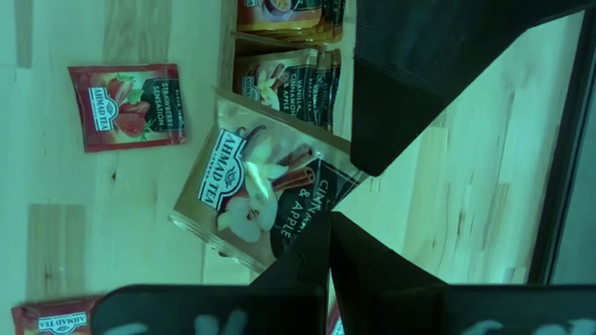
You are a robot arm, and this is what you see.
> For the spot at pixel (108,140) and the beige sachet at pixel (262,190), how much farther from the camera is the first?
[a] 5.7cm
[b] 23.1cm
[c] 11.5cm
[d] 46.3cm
c
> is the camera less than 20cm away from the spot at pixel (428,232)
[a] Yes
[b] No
b
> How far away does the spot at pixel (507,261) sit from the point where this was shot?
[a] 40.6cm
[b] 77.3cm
a
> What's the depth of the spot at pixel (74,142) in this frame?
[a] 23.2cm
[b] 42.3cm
a
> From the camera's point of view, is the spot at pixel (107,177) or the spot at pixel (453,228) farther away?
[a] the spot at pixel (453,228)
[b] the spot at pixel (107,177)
a
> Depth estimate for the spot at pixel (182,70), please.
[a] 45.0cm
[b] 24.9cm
b
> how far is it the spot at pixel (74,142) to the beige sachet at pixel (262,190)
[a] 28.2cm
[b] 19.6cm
b
